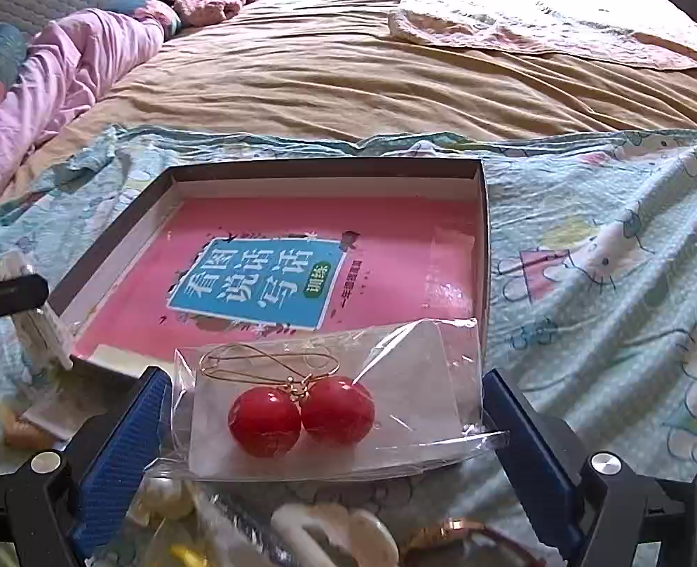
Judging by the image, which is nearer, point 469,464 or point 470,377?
point 470,377

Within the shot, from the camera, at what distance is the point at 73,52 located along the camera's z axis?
73.6cm

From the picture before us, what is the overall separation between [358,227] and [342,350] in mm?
220

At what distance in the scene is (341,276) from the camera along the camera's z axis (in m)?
0.29

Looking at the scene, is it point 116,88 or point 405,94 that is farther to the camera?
point 116,88

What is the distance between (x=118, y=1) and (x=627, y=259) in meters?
1.43

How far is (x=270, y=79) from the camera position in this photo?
0.64m

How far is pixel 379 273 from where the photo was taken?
0.957ft

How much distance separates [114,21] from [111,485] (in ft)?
3.95

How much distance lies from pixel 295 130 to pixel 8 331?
39.4cm

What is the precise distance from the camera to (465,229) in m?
0.31

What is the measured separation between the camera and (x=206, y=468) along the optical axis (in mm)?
105

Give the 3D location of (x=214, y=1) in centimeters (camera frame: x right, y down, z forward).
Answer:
(-44.8, -96.0, 119.1)

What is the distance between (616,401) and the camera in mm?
191

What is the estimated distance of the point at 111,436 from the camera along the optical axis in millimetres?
80

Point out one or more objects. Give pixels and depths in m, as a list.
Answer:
- pale blue cartoon-print sheet [681,276]: 0.229 m
- brown strap [477,563]: 0.158 m

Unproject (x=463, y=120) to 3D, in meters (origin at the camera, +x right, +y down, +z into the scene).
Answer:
(0.130, -0.179, 0.441)

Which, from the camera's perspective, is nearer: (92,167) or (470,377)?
(470,377)
